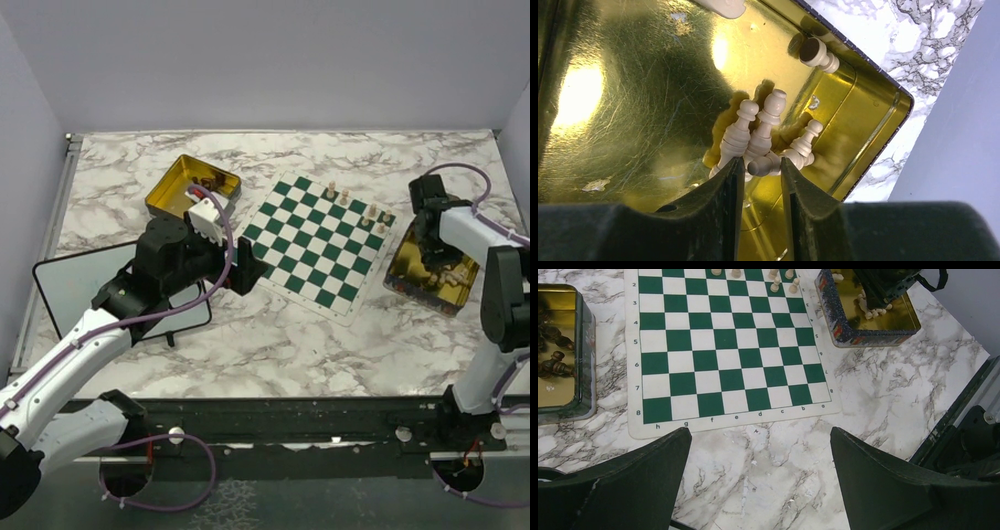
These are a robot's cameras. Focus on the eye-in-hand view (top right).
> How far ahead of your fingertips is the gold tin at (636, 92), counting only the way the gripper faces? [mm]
~9 mm
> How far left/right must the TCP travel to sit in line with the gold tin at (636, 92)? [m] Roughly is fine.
Left 0.06 m
